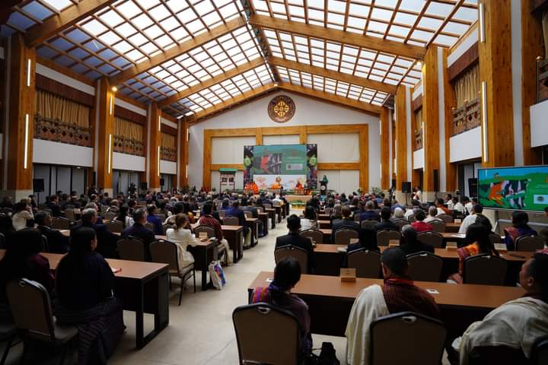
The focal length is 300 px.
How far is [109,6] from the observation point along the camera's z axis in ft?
32.2

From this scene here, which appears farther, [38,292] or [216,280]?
[216,280]

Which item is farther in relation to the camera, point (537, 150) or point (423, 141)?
point (423, 141)

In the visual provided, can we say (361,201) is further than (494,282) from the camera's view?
Yes

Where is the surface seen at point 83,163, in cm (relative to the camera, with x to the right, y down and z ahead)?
(-844, -83, 1333)

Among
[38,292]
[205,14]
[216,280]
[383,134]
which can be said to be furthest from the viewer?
[383,134]

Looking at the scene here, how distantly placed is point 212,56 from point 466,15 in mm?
10988

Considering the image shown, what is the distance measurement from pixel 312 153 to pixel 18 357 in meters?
19.0

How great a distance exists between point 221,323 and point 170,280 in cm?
150

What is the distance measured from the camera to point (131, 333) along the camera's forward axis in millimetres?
2955

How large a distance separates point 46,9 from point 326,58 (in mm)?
10914

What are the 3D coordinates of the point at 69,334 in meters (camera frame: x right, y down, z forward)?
(-1.44, 1.08, 2.12)

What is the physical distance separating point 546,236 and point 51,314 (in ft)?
14.3

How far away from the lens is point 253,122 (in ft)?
72.8

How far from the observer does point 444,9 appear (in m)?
8.53

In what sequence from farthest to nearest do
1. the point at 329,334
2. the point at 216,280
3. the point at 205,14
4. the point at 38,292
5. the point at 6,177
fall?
the point at 205,14
the point at 6,177
the point at 216,280
the point at 329,334
the point at 38,292

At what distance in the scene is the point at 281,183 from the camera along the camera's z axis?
819 inches

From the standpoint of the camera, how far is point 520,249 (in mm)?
4008

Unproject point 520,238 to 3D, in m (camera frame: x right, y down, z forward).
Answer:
(3.27, 0.74, 3.99)

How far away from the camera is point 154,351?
265 cm

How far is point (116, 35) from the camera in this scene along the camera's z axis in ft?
37.5

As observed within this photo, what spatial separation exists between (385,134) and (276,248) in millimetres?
17542

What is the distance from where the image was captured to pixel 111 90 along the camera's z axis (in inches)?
555
